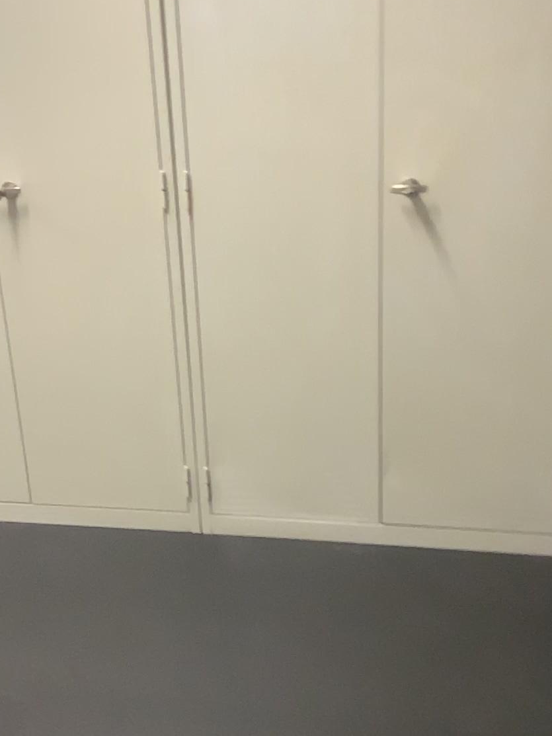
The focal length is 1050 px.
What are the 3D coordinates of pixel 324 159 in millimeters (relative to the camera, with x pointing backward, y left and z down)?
(-2503, -113, -493)

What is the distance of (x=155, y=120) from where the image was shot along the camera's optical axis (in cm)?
254

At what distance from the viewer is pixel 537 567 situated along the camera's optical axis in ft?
8.80

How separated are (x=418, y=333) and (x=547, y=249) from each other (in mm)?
366

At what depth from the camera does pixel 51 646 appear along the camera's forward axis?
7.86 feet

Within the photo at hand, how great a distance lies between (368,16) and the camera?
93.2 inches

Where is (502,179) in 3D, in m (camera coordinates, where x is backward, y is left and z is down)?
(-2.44, -0.52, -0.43)

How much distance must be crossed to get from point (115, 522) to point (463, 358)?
1084mm

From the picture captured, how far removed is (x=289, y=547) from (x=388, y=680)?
0.65 m

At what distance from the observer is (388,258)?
2.55m

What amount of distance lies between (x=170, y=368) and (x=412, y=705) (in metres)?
1.08

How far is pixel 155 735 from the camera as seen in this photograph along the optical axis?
210 cm

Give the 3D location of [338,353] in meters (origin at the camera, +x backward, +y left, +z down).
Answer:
(-2.66, -0.16, -0.04)

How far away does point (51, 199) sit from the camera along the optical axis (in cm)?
267

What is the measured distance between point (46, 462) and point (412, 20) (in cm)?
152

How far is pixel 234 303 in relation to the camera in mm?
2670

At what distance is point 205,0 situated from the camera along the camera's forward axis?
2.42 metres
